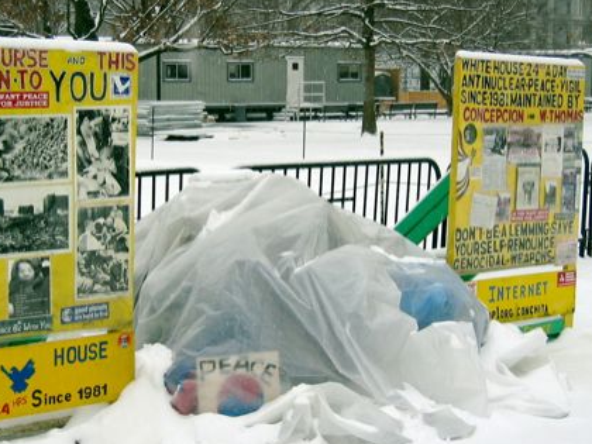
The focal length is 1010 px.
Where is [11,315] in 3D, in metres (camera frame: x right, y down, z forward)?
(-1.37, 0.45, 4.89)

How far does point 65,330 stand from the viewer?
16.7 ft

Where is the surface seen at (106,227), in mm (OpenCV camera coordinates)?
(-965, 29, 5147)

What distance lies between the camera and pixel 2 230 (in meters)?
4.80

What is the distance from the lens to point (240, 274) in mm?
5432

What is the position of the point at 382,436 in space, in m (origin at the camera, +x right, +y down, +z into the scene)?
(0.43, 1.06, 5.07)

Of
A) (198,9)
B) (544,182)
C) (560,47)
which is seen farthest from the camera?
(560,47)

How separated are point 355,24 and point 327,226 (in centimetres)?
4392

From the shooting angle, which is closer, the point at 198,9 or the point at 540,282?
the point at 540,282

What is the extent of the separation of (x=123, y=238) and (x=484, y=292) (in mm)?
2824

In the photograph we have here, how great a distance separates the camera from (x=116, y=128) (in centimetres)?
510

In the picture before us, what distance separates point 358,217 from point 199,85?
134 ft

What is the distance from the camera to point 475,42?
39.0 meters

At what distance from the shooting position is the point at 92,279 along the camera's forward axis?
5131mm

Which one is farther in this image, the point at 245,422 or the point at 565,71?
the point at 565,71

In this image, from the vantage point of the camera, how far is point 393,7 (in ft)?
117

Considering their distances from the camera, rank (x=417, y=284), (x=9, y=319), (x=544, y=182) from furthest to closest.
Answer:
(x=544, y=182), (x=417, y=284), (x=9, y=319)

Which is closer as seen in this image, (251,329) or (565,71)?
(251,329)

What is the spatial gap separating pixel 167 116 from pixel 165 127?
53cm

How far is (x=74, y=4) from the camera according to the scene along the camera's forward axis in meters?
25.0

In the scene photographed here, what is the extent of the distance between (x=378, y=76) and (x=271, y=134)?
86.1ft

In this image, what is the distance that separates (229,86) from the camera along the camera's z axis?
47.3 meters

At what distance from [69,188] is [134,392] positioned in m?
1.11
